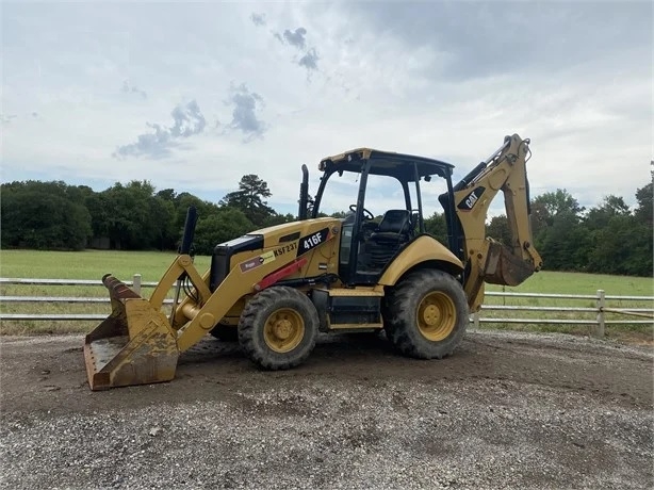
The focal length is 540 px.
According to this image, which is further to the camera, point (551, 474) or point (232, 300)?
point (232, 300)

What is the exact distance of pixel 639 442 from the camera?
5102mm

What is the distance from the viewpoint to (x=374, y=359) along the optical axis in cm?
699

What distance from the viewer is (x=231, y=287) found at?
6.19m

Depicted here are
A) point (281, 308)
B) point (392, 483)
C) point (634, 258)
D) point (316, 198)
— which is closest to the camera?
point (392, 483)

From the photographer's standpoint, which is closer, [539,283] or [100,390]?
[100,390]

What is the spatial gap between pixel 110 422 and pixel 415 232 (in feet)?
15.7

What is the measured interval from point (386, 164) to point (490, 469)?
445 centimetres

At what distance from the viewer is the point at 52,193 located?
226 feet

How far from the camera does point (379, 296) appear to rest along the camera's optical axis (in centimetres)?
693

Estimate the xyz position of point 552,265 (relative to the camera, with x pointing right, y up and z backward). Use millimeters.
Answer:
(29712, -2739, -70688)

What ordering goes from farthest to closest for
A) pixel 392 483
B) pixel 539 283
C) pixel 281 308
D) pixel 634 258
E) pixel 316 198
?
pixel 634 258
pixel 539 283
pixel 316 198
pixel 281 308
pixel 392 483

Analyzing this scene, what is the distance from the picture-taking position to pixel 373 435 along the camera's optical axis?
4738mm

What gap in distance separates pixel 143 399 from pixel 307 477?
1.87m

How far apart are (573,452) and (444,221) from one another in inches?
161

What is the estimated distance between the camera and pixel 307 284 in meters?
6.96

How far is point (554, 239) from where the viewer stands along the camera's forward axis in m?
71.1

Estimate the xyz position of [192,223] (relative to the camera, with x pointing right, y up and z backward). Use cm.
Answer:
(-155, 25, -618)

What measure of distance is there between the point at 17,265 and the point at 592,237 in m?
63.1

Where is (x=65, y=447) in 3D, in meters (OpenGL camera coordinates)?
(-2.02, -1.57, -4.15)

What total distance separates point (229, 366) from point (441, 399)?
7.98 feet

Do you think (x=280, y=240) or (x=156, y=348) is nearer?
(x=156, y=348)

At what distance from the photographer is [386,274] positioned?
23.3ft
